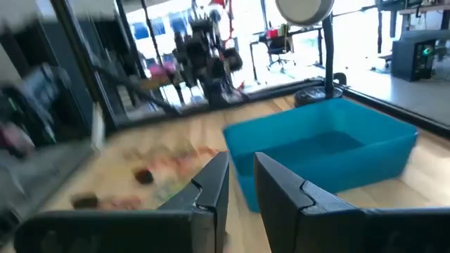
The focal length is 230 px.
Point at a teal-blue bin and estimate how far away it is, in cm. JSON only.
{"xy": [342, 144], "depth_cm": 42.3}
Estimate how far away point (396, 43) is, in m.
2.98
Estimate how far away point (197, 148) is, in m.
0.53
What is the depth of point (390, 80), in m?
3.10
